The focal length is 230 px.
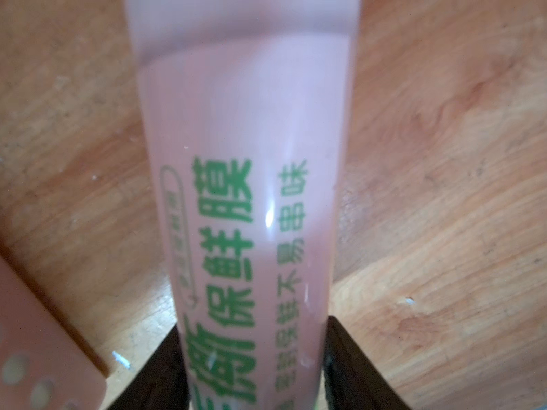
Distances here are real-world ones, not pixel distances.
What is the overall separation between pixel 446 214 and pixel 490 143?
3.1cm

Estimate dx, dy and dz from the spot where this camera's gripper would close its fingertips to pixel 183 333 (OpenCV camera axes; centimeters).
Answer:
(-2.1, -1.6, -3.4)

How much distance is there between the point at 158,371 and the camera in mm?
66

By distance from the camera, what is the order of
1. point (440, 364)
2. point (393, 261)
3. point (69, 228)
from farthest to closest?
1. point (440, 364)
2. point (393, 261)
3. point (69, 228)

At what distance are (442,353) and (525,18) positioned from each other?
0.490ft

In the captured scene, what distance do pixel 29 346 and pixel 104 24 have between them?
11.5 cm

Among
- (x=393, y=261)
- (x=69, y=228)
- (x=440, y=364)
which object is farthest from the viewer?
(x=440, y=364)

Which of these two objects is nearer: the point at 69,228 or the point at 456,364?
the point at 69,228

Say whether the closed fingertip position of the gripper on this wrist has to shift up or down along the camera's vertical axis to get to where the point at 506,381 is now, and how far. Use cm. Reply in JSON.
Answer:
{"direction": "down", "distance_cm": 5.3}

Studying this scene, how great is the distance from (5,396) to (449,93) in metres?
0.188

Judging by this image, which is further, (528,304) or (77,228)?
(528,304)

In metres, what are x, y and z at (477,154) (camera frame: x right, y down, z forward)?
(0.083, -0.019, 0.097)

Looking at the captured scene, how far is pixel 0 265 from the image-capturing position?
0.087 m

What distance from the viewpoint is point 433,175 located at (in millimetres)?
98

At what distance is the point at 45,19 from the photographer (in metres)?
0.066

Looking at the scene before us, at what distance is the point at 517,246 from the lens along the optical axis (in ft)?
0.378

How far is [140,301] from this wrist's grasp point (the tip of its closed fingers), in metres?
0.058

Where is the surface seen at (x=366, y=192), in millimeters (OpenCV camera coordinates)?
(38, -5, 98)

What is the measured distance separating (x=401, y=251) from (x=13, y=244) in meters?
0.166

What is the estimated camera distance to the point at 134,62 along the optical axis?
0.239 ft

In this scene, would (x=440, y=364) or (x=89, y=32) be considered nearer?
(x=89, y=32)

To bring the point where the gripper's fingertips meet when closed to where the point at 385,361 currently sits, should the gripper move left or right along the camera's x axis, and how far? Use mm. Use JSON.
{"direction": "right", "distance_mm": 66}

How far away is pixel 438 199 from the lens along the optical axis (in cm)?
10.2

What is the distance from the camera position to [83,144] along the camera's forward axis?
79mm

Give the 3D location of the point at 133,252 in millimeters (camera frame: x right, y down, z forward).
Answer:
(-59, 19, 95)

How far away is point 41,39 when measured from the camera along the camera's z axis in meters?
0.068
